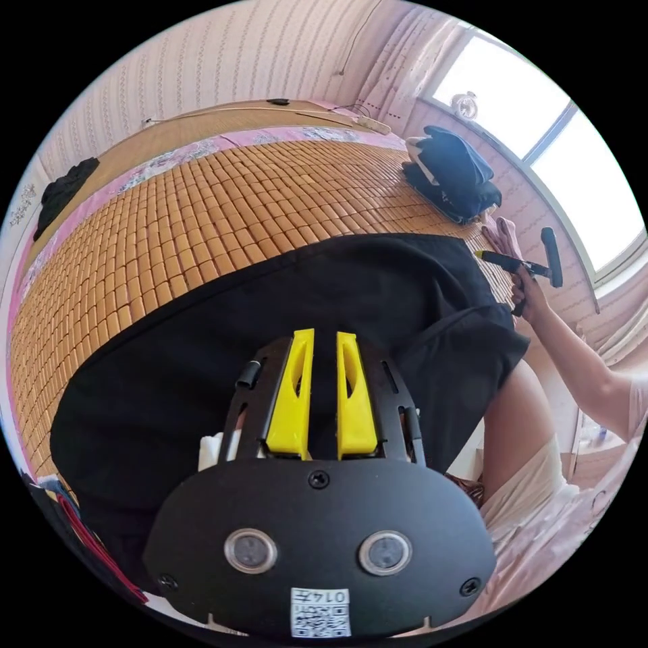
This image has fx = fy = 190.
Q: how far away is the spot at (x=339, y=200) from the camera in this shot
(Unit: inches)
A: Estimated at 16.3in.
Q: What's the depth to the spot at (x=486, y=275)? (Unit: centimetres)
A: Roughly 49.2cm.
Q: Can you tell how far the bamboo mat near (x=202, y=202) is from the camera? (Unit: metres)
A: 0.320m or so.
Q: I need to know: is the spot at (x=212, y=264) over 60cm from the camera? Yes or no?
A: No
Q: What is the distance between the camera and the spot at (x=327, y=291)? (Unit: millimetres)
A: I'd estimate 306mm.
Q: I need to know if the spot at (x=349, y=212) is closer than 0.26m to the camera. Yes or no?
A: No
